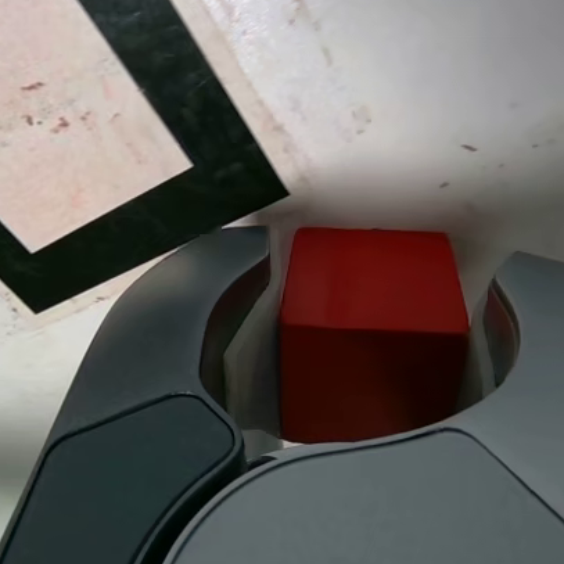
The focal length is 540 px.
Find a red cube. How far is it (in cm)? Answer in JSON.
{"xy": [372, 322], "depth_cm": 11.2}
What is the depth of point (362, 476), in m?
0.06
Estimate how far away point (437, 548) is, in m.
0.05
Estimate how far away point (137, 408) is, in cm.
7.6
